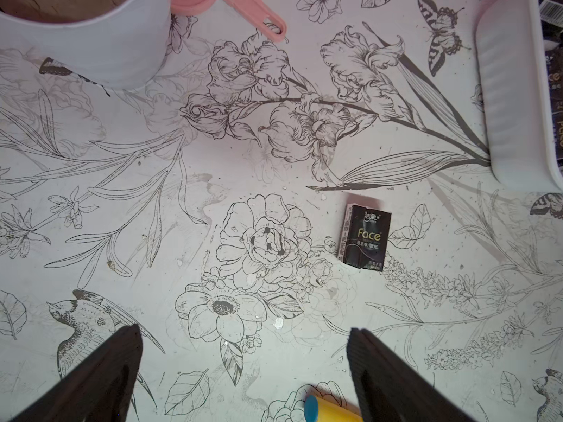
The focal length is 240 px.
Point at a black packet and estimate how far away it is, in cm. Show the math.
Position in the image: (361, 252)
Edges: (342, 233), (387, 241)
Size in pixels = √((387 - 342)² + (241 - 233)²) = 46 px
True size ≈ 4.8 cm
Depth = focal length · true size / size in pixels = 240 · 4.8 / 46 = 25.0 cm
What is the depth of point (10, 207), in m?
0.224
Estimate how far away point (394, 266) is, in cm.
28.4
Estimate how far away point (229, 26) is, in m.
0.258
